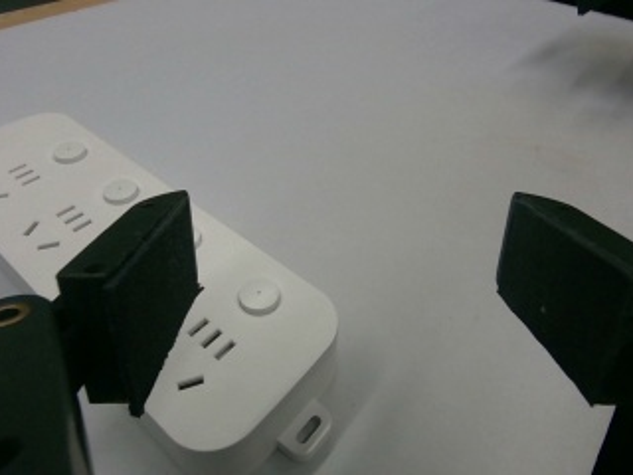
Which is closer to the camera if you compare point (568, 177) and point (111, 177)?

point (111, 177)

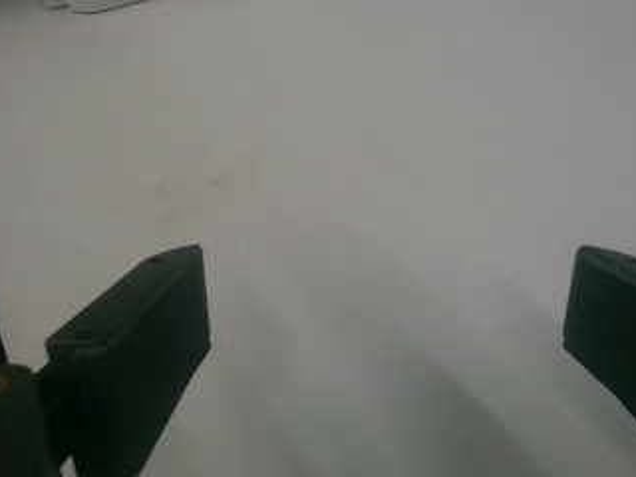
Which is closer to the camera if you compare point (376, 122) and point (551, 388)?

point (551, 388)

